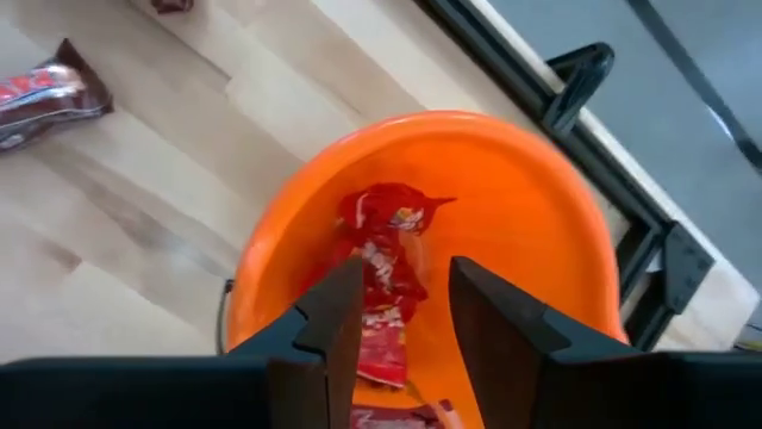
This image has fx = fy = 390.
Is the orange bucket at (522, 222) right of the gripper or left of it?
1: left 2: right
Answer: 2
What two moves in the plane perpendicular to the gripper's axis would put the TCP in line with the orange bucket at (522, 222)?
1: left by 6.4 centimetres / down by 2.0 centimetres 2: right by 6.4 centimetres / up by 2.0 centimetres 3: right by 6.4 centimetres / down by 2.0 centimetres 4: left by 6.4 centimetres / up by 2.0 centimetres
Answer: 3
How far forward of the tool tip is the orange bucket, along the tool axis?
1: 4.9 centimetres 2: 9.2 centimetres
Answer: 2
